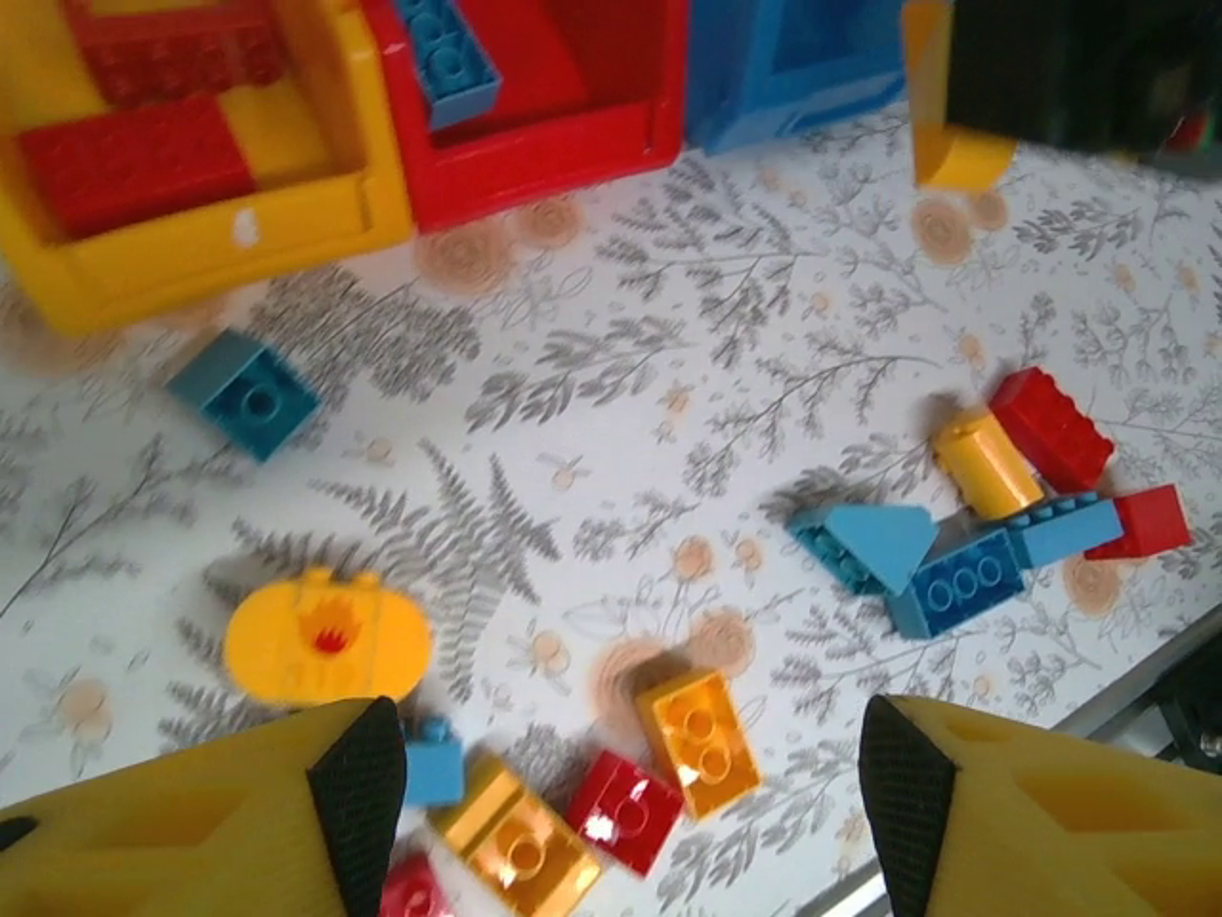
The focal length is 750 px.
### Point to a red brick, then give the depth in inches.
(627,812), 10.6 inches

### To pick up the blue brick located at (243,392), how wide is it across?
~1.6 inches

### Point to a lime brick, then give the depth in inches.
There isn't a lime brick in this view.

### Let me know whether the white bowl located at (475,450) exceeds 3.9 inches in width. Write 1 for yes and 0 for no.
No white bowl in view, so I can't say.

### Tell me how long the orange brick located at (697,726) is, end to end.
~2.0 inches

